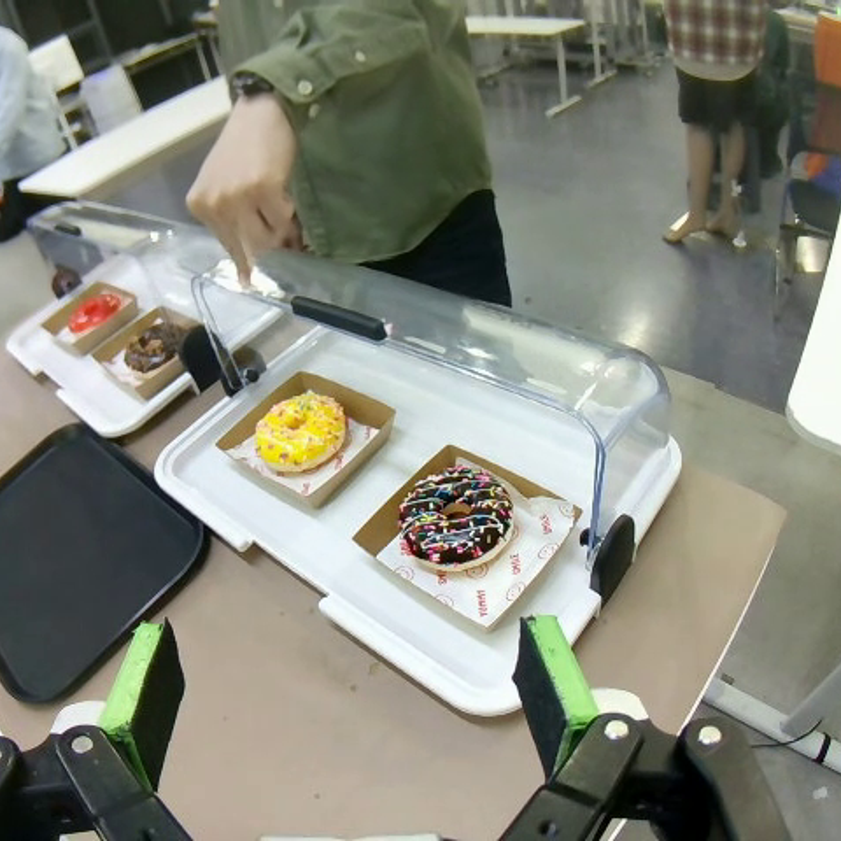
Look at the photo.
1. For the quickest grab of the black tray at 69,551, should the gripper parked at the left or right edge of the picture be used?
left
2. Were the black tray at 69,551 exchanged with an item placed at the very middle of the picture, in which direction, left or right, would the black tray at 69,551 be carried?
right
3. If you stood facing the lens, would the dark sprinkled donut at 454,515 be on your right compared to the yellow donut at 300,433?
no
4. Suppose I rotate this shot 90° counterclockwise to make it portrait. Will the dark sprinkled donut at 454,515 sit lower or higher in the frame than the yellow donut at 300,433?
higher
